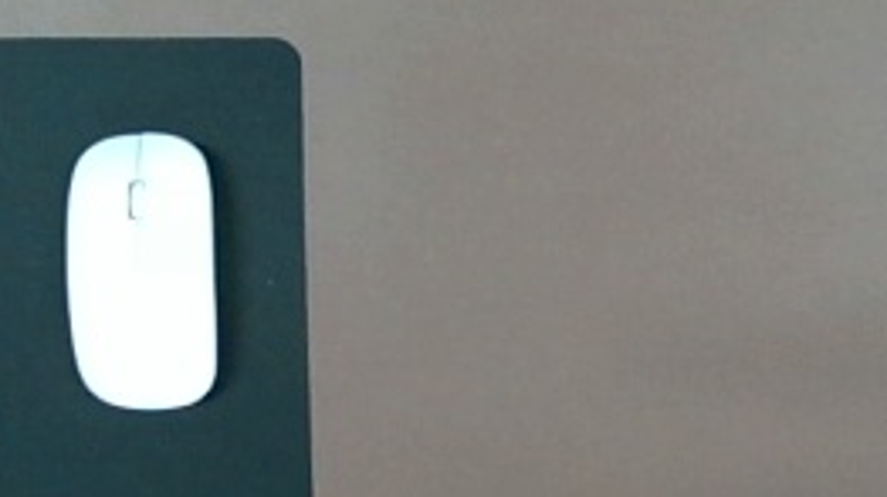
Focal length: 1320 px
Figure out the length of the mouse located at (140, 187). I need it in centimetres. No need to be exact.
It comes to about 11 centimetres.
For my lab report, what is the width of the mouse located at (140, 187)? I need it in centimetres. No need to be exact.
Close to 6 centimetres.
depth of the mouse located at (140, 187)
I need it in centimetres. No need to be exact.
About 53 centimetres.
